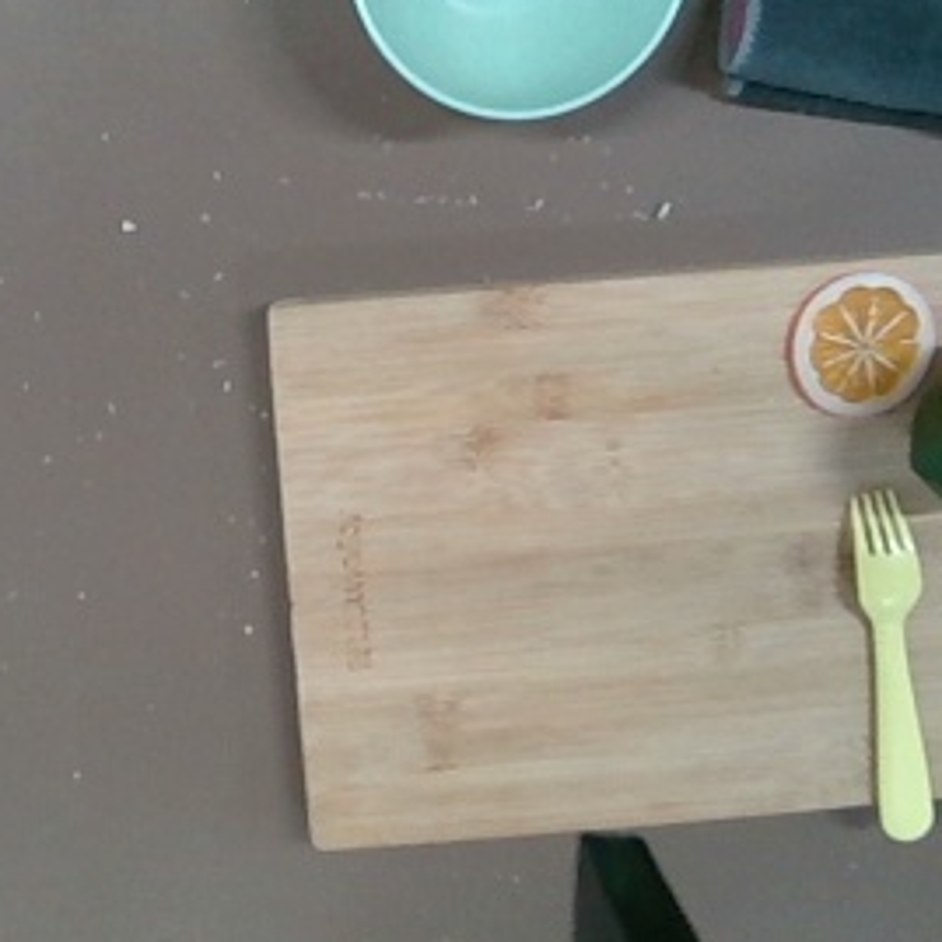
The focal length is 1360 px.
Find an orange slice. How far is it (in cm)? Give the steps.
Position in the image: (866, 334)
Edge pixels: (789, 344), (933, 344)
Size in the image = 933 - 789 = 144 px
Real size: about 5.7 cm
Distance = focal length * real size / size in the image = 1360 * 5.7 / 144 = 53.8 cm
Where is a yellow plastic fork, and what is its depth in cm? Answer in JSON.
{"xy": [887, 576], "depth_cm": 54.6}
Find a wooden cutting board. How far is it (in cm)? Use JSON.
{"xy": [576, 614], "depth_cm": 55.9}
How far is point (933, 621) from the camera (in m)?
0.560
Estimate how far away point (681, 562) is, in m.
0.555
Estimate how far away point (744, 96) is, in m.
0.531
